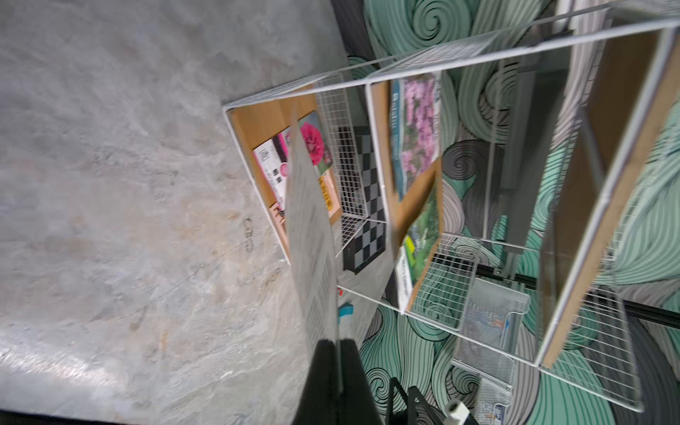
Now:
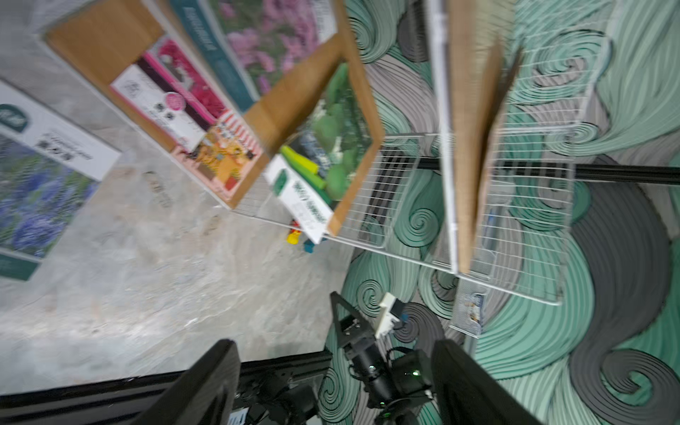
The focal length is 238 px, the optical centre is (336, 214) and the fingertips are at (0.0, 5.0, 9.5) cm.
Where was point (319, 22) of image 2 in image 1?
[434, 150]
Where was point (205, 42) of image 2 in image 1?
[395, 155]
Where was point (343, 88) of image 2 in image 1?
[434, 193]
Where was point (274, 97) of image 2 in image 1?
[409, 193]
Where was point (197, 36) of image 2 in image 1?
[393, 151]
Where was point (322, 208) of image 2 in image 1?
[408, 283]
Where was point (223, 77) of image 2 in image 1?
[395, 177]
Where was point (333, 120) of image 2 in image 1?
[426, 215]
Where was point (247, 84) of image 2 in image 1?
[404, 183]
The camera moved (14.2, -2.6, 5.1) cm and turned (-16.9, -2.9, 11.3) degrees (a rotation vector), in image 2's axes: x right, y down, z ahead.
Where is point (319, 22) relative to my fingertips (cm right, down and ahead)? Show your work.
Same point in image 1: (434, 150)
Lens distortion: small
With the camera's turn undone = (434, 150) rotated by (16.9, 2.9, -11.3) degrees = (440, 39)
Disparity in x = 440 - 319 = 121 px
Pixels from centre = 440 - 336 = 104 px
Depth = (focal length * move right - pixels from centre * move ahead) / disparity = (238 * 14.2 - 104 * 5.1) / 121 = (3379.6 - 530.4) / 121 = 2849.2 / 121 = 23.5 cm
Right of the camera: about -1.7 cm
Down from the camera: about -17.7 cm
Offset = (right, down, depth) - fingertips = (-1.7, -17.7, 23.5) - (0.0, 5.0, 9.5) = (-1.7, -22.7, 14.0) cm
Is that point where the fingertips would close? no
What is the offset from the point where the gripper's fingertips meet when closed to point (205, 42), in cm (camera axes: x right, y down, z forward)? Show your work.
Same point in image 1: (395, 155)
Lens distortion: small
With the camera's turn undone = (395, 155) rotated by (16.9, 2.9, -11.3) degrees = (395, 57)
Disparity in x = 395 - 205 = 190 px
Pixels from centre = 395 - 336 = 59 px
Depth = (focal length * move right - pixels from centre * move ahead) / disparity = (238 * 14.2 - 59 * 5.1) / 190 = (3379.6 - 300.9) / 190 = 3078.7 / 190 = 16.2 cm
Right of the camera: about -9.0 cm
Down from the camera: about -11.0 cm
Offset = (right, down, depth) - fingertips = (-9.0, -11.0, 16.2) - (0.0, 5.0, 9.5) = (-9.0, -16.0, 6.7) cm
Is that point where the fingertips would close? no
